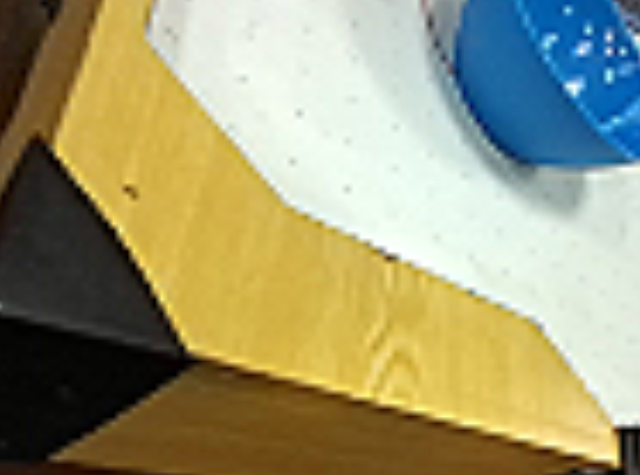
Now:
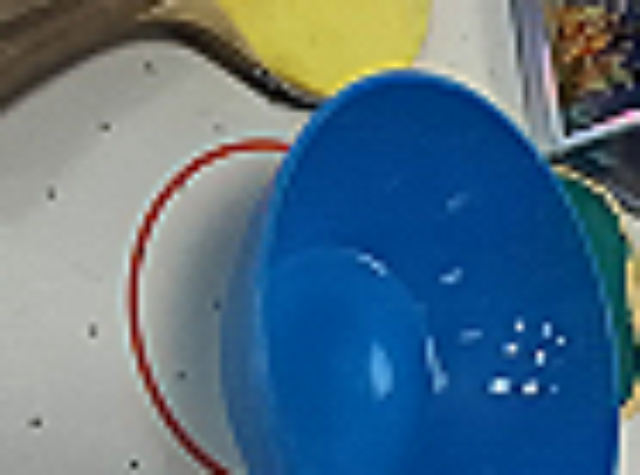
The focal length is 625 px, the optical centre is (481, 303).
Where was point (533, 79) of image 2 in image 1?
out of view
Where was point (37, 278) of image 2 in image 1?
[403, 21]
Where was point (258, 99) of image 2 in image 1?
out of view
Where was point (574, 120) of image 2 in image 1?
out of view
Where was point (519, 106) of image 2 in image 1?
out of view
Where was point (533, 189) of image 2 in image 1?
out of view
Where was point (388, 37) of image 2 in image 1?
out of view
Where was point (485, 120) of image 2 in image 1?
out of view
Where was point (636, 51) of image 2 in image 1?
out of view
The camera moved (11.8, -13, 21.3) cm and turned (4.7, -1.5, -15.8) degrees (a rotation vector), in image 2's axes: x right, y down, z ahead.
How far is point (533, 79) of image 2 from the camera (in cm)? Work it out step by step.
Match in image 1: out of view, so can't triangulate
Depth by eye ≈ 37.1 cm
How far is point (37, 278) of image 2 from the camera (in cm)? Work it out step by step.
Match in image 1: (403, 21)
Lens distortion: small
With the camera's turn undone = (403, 21) rotated by (-4.7, 1.5, 15.8) degrees = (492, 73)
Disparity in x = 492 − 37 = 455 px
Pixels from centre = 492 − 481 = 11 px
Depth = (focal length × move right − pixels from centre × move ahead) ÷ disparity = (625 × 11.8 − 11 × 21.3) ÷ 455 = (7375 − 234.3) ÷ 455 = 7140.7 ÷ 455 = 15.7 cm
